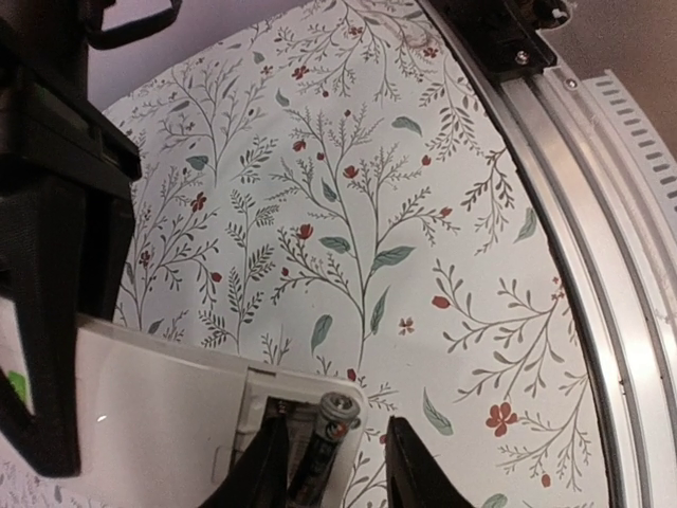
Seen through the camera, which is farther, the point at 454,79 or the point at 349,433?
the point at 454,79

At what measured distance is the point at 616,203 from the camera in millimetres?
192

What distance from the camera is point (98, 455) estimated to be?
7.3 cm

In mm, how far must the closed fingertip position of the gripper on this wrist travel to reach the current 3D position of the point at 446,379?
123

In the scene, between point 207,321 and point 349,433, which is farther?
point 207,321

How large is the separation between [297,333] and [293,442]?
0.485 feet

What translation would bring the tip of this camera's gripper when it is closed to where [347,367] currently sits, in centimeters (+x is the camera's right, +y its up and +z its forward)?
(0.7, -2.1, 12.3)

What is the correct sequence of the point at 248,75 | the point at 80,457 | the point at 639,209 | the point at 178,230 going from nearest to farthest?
the point at 80,457 → the point at 639,209 → the point at 178,230 → the point at 248,75

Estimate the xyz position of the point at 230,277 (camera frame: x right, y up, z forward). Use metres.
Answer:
(-0.081, -0.022, 0.268)

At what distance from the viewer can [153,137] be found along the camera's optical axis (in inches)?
14.90

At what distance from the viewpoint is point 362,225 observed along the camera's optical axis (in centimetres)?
24.8

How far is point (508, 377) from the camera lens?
0.183 meters

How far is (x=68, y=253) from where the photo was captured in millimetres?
66

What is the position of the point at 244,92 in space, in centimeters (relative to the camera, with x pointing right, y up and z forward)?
(-9.6, 16.4, 34.9)

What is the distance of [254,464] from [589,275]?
21.3 centimetres

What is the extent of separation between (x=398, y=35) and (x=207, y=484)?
373 millimetres

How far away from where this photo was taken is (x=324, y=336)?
22.8 centimetres

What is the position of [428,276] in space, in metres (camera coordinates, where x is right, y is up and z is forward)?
(0.058, -0.018, 0.221)

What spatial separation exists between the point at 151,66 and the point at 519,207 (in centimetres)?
53.7

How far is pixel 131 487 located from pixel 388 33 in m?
0.390

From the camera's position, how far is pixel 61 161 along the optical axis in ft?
0.201

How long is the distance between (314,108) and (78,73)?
0.798ft

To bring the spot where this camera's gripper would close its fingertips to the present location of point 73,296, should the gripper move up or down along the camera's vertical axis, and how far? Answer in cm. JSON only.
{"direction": "up", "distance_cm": 4.1}

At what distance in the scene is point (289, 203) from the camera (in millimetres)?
275

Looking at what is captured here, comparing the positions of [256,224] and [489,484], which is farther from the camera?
[256,224]

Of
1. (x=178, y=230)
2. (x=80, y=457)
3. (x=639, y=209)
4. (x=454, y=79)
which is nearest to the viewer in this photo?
(x=80, y=457)

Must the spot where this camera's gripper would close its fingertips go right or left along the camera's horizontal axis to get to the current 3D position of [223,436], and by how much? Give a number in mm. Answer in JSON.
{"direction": "left", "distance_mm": 29}
